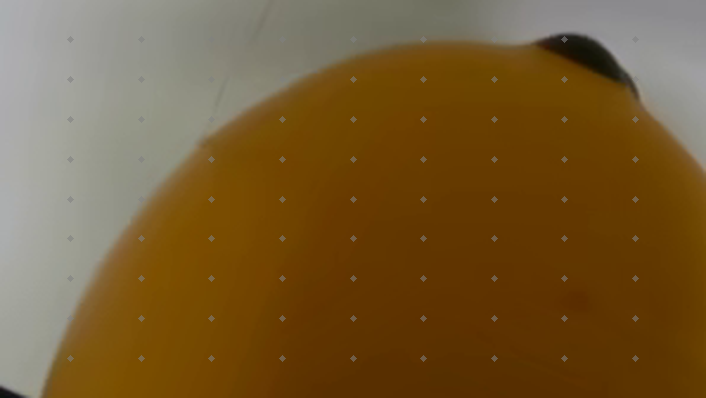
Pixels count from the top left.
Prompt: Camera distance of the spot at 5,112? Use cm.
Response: 24.0 cm

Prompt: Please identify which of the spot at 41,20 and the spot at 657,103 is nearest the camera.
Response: The spot at 657,103

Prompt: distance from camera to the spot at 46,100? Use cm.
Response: 23.8 cm

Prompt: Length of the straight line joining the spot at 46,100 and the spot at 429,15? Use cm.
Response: 11.6 cm

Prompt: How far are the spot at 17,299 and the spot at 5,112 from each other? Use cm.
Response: 5.9 cm

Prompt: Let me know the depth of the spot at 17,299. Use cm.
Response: 21.5 cm

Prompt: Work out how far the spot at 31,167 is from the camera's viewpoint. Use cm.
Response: 23.0 cm

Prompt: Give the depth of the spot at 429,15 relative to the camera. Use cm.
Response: 21.4 cm

